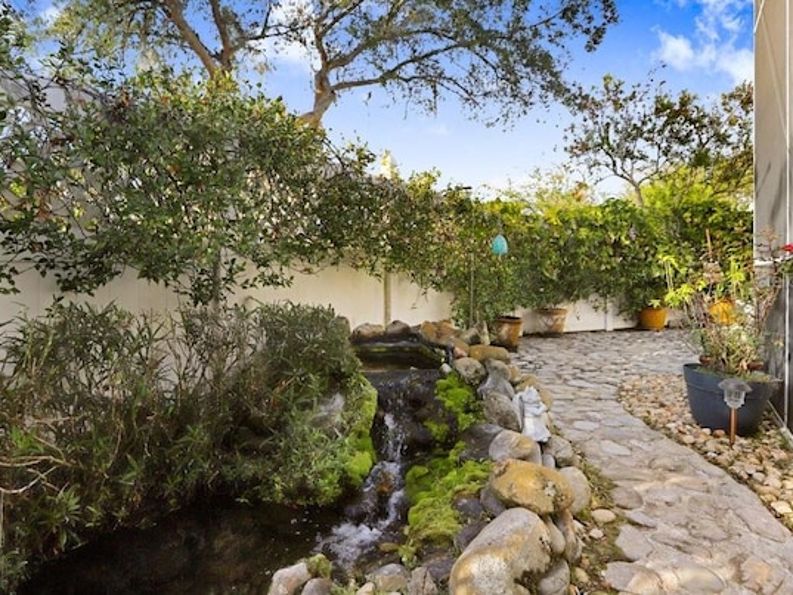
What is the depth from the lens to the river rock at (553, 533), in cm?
228.1
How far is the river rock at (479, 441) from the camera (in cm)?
362.1
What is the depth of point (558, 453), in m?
3.337
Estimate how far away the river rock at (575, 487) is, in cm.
287.7
